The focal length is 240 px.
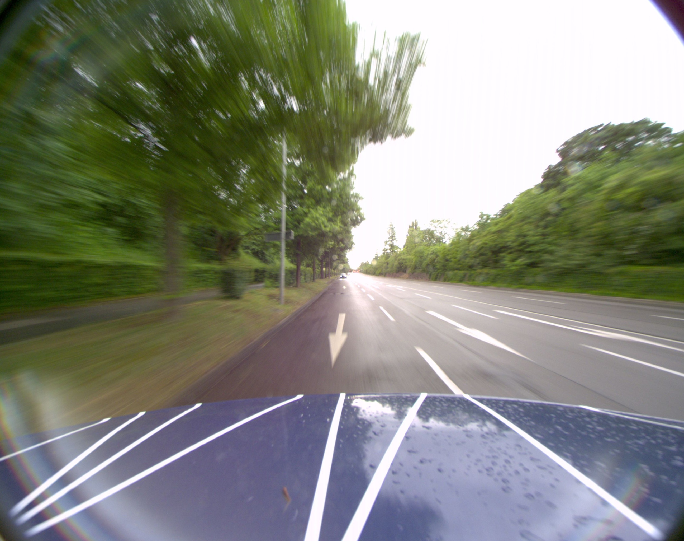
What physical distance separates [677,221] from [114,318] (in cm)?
2037

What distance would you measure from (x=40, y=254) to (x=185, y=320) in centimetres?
658

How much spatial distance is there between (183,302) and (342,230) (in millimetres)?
12523

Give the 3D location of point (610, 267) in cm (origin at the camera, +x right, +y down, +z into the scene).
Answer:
(1381, -31, 1241)

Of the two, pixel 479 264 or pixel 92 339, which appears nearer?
pixel 92 339

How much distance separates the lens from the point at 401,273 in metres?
55.1

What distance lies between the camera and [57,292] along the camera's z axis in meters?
6.17

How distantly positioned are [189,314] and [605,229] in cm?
1996

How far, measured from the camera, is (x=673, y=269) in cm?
1032

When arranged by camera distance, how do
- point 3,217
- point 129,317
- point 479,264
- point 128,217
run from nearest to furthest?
point 129,317
point 3,217
point 128,217
point 479,264

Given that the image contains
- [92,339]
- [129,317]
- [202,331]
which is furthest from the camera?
[129,317]

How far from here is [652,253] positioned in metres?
11.3

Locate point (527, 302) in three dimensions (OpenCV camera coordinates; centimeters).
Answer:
(932, 149, 1217)

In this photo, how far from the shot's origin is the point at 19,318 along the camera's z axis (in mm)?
5385

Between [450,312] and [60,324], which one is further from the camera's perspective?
[450,312]

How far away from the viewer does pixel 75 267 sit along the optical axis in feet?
21.7

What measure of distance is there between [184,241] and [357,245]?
2398 centimetres

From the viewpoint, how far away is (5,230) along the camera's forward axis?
6.25 meters

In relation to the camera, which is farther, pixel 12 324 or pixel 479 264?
pixel 479 264

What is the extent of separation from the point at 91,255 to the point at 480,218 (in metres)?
30.5

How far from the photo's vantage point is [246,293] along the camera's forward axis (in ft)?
28.5

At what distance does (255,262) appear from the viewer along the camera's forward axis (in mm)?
26892

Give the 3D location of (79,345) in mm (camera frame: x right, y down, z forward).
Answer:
(-3948, 1080, 3595)
